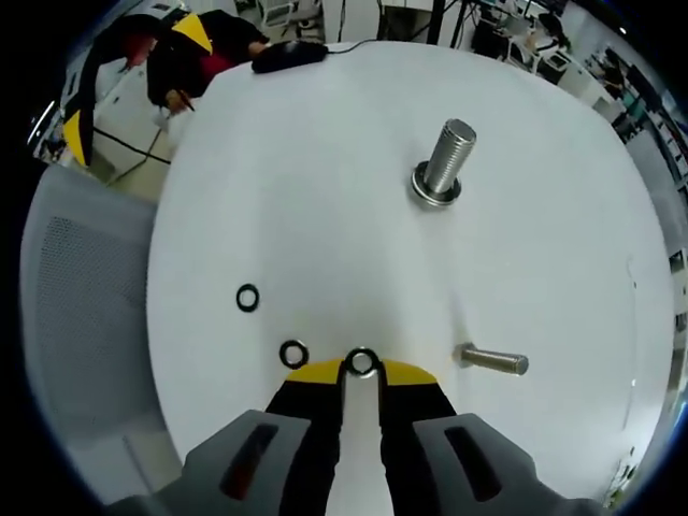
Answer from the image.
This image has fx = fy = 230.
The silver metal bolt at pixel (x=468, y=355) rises 6 cm from the table.
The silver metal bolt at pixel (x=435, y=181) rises 7 cm from the table.
